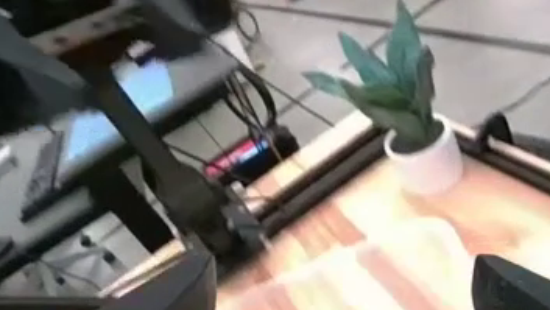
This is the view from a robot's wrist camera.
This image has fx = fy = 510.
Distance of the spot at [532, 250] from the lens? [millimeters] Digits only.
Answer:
548
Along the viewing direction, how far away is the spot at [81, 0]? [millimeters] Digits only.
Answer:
271
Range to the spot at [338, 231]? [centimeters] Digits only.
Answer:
73.9
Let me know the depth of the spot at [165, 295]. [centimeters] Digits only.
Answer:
8.2
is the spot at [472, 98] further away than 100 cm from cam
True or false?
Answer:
true
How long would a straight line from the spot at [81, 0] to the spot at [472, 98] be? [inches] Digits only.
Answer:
96.4
